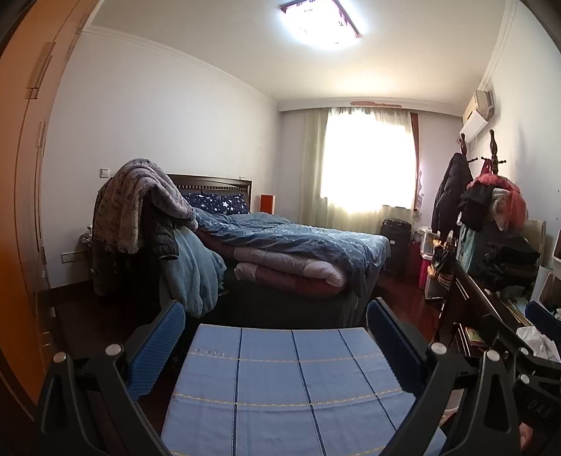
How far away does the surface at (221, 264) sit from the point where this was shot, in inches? 42.1 in
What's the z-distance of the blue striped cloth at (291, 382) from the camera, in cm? 45.8 cm
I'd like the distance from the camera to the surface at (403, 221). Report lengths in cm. 280.5 cm
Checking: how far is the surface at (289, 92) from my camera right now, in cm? 329.5 cm
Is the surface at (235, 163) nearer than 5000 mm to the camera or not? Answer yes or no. yes
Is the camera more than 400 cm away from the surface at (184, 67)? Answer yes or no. no
